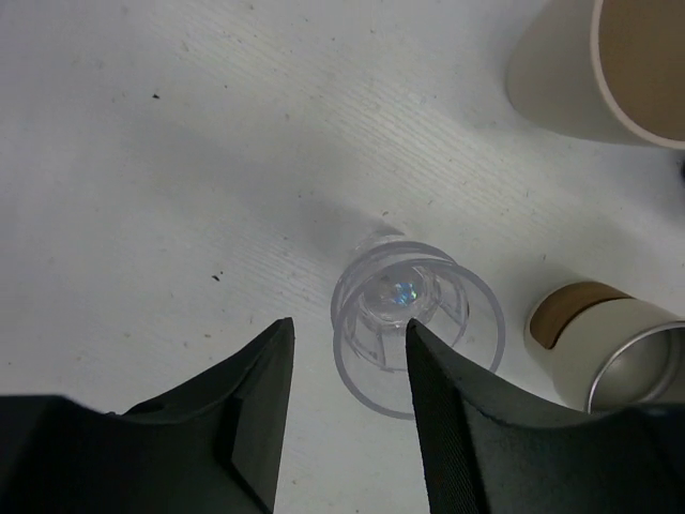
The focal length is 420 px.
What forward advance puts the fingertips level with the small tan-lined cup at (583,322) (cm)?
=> 3.2
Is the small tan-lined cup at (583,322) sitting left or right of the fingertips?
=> right
